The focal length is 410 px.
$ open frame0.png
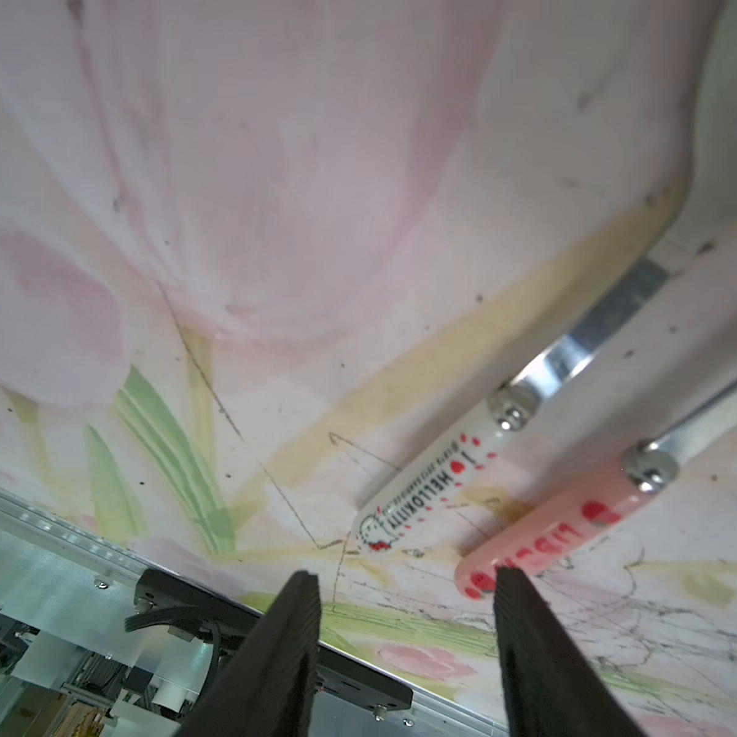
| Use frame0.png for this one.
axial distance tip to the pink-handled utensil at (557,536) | 0.007 meters. |
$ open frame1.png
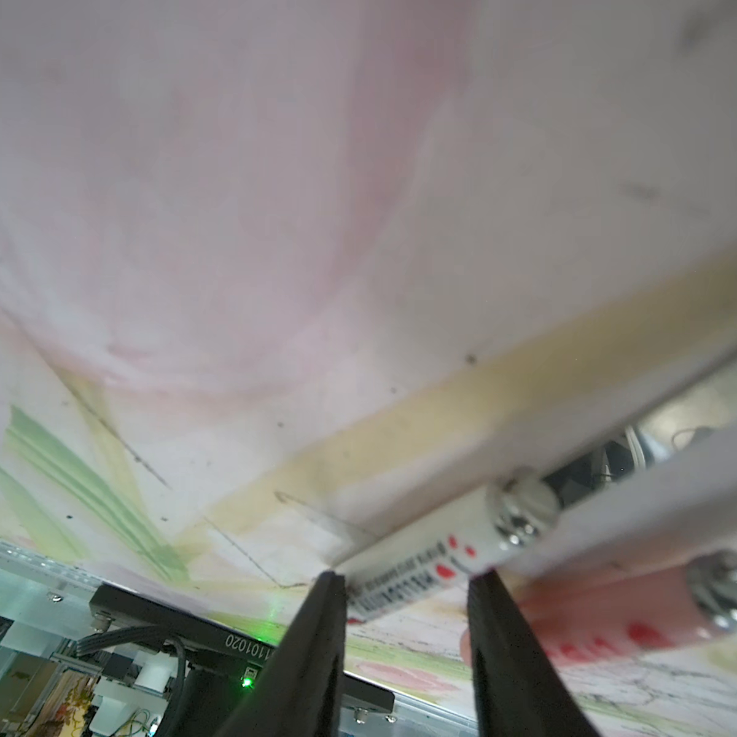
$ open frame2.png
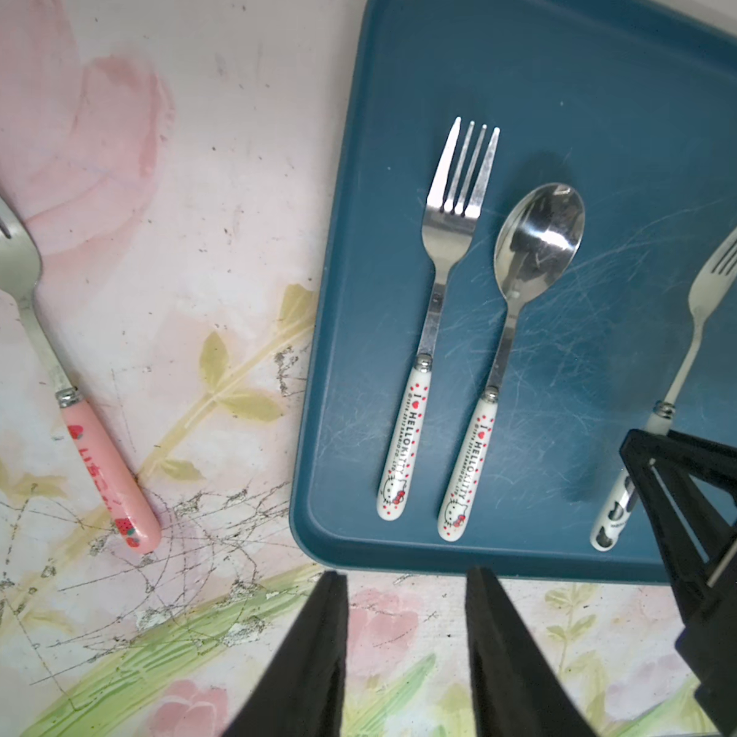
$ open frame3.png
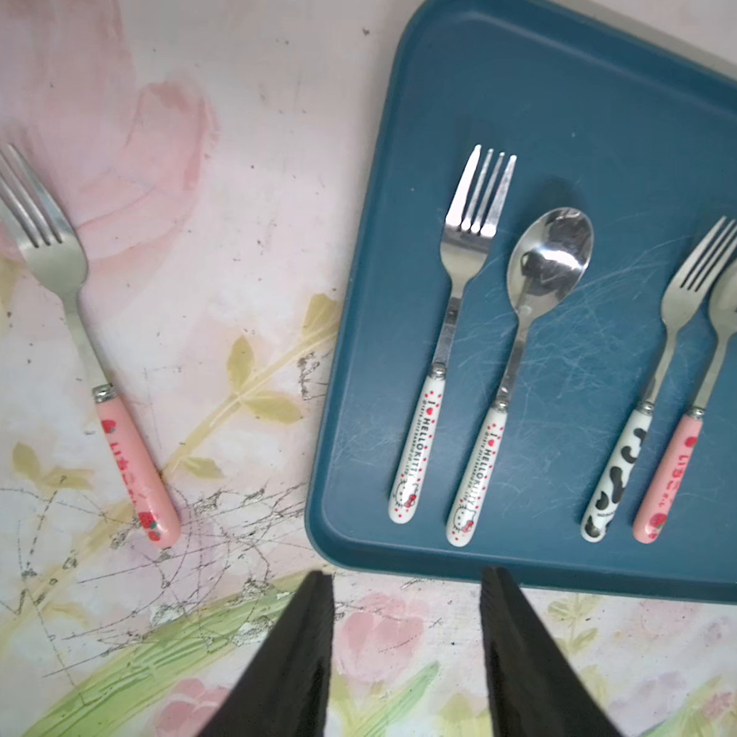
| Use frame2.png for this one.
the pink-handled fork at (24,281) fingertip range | 0.190 meters. |
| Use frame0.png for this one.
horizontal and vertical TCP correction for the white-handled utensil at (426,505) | 0.004 meters to the right and 0.010 meters up. |
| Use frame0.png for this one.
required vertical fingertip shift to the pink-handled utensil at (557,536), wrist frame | 0.009 meters up. |
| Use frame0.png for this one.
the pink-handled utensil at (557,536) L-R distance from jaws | 0.035 meters to the right. |
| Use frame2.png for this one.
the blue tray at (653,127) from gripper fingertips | 0.202 meters. |
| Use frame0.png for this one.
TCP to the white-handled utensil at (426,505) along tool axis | 0.016 meters. |
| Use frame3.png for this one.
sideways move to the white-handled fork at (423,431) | 0.007 meters to the right. |
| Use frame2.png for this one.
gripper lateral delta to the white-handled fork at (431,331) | 0.011 meters to the right. |
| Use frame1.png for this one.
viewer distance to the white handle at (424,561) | 0.070 meters. |
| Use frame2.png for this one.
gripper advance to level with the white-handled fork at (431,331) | 0.115 meters. |
